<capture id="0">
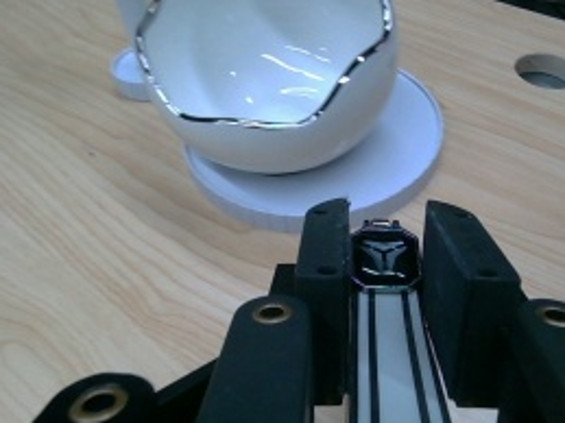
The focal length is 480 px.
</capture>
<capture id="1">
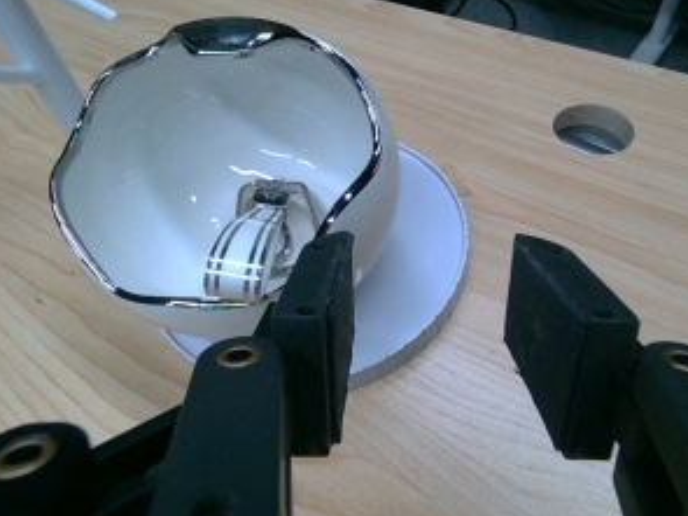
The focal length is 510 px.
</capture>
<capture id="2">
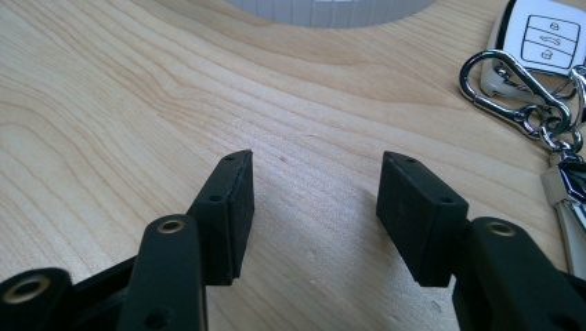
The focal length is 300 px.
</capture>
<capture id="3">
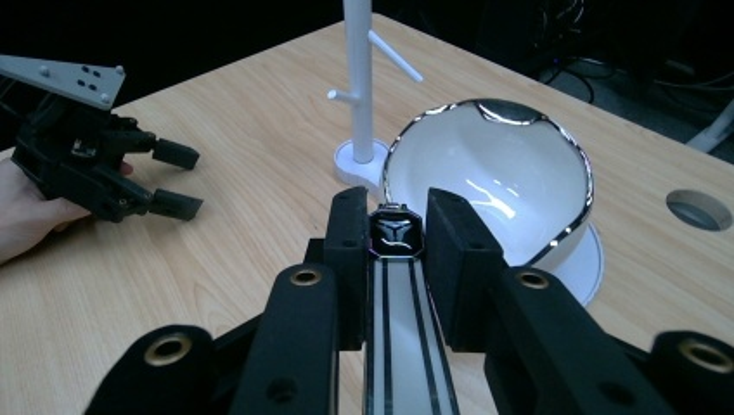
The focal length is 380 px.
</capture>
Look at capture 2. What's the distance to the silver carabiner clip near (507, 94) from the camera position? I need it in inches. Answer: The silver carabiner clip near (507, 94) appears at a camera distance of 5.0 inches.
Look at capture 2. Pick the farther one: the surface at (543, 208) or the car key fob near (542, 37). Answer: Comparing the surface at (543, 208) with the car key fob near (542, 37), the object at greater depth is the car key fob near (542, 37).
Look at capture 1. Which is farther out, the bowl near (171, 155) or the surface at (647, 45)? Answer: When the bowl near (171, 155) and the surface at (647, 45) are compared by camera distance, the farther is the surface at (647, 45).
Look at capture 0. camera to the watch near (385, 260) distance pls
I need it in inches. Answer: The estimated depth of the watch near (385, 260) from the camera is 4.2 inches.
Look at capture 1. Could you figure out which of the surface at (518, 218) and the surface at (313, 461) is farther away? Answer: Between the surface at (518, 218) and the surface at (313, 461), the object deeper in the scene is the surface at (518, 218).
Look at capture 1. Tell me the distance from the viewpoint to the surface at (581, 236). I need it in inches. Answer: The surface at (581, 236) is at a depth of 10.3 inches.
